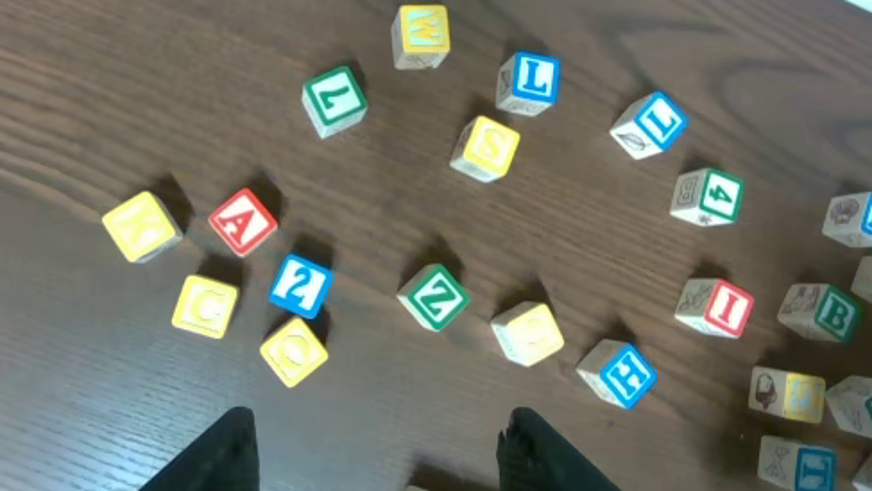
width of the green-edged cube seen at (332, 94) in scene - 35mm
